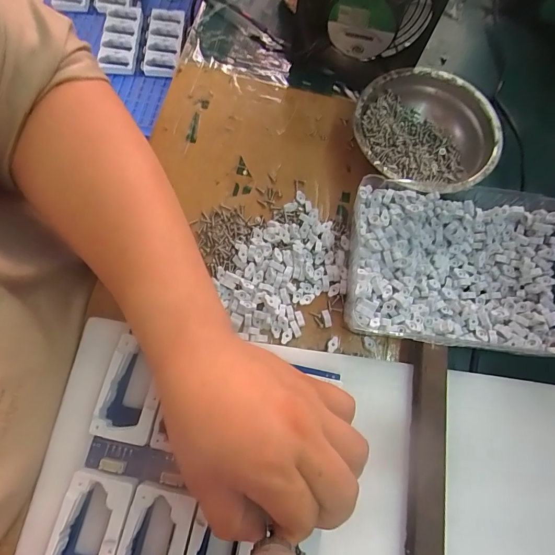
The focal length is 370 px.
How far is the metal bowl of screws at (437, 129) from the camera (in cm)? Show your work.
Opposite edges: (353, 130), (502, 130)
True span ≈ 13.5 cm
Span in the image = 502 - 353 = 149 px
Distance = focal length · true span / span in the image = 370 · 13.5 / 149 = 33.5 cm
